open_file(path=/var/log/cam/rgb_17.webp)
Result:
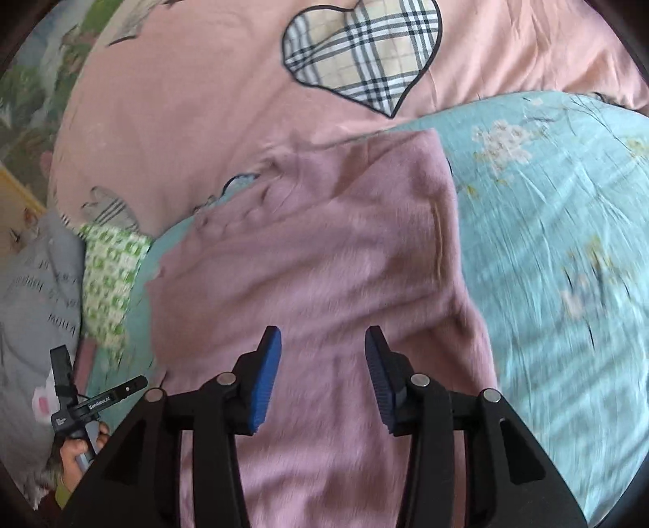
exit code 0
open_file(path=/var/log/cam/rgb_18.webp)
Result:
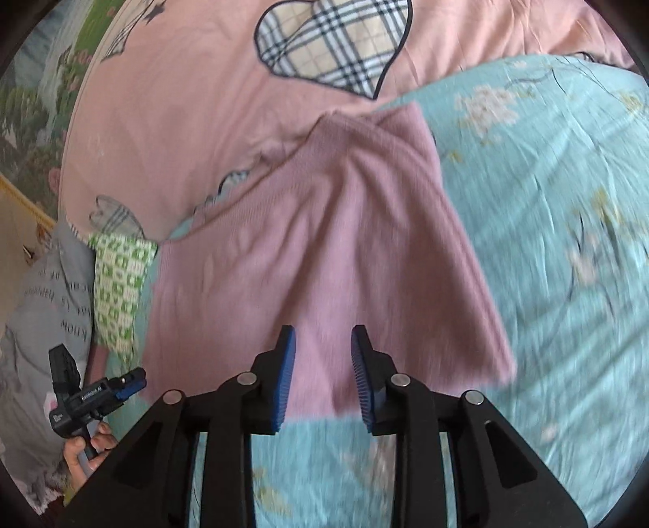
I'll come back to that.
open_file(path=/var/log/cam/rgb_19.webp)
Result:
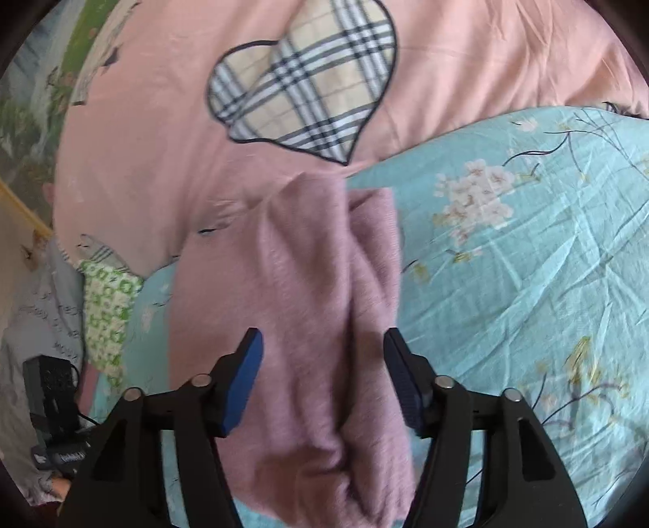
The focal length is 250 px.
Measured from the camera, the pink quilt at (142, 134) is 19.8 cm away.
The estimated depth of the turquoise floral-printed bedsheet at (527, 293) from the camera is 11.5 cm.
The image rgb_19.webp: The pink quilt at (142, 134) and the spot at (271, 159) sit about 16.3 cm from each other.
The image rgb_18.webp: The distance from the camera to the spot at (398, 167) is 18.2 cm.
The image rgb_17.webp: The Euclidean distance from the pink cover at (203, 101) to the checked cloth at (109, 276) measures 49.0 cm.
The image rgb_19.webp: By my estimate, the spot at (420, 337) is 15.1 cm from the camera.
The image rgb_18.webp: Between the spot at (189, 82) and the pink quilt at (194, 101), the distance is 3.0 cm.
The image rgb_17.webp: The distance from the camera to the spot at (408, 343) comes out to 17.3 cm.
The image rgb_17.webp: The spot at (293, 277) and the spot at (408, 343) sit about 12.5 cm from each other.
